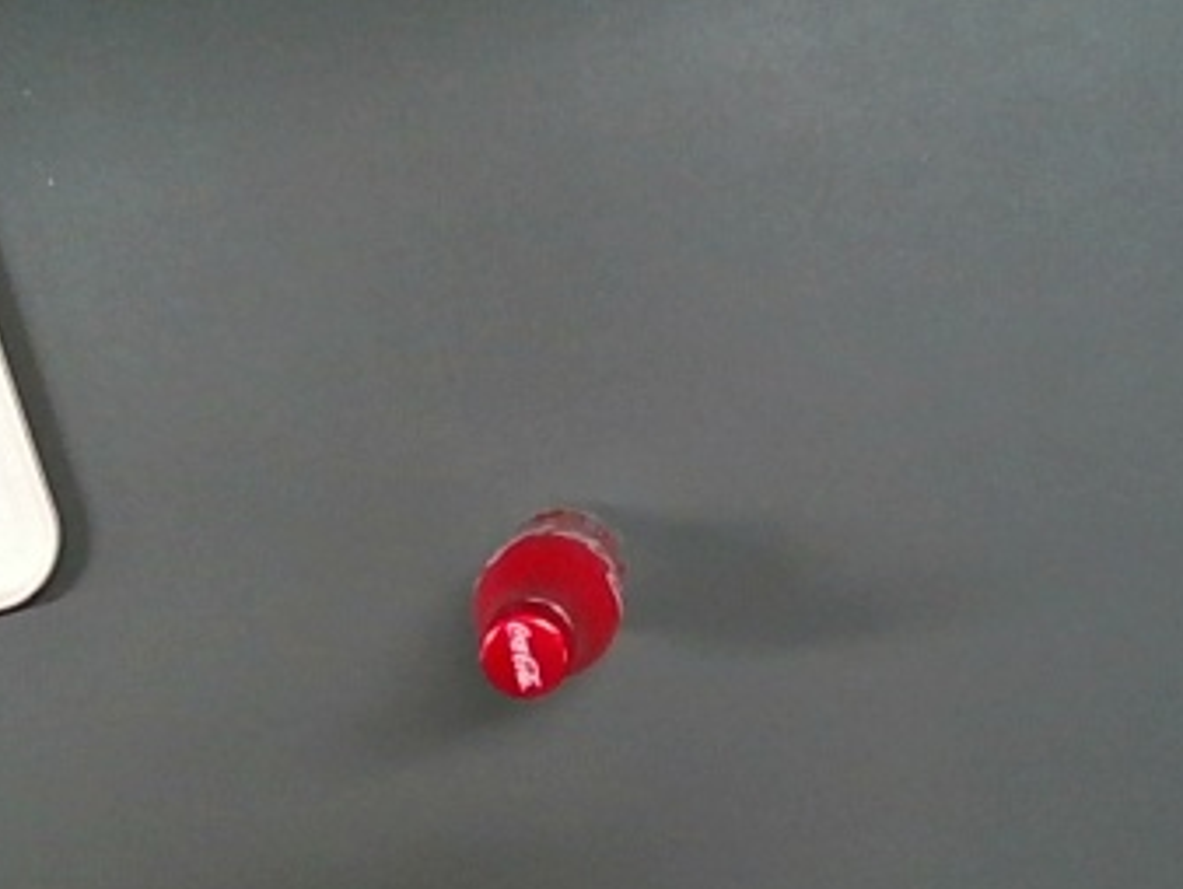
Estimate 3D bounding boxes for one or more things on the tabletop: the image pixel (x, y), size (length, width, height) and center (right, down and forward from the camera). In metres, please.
1. red bottle: [547, 603], [0.045, 0.041, 0.177], [-0.012, 0.050, 0.494] m

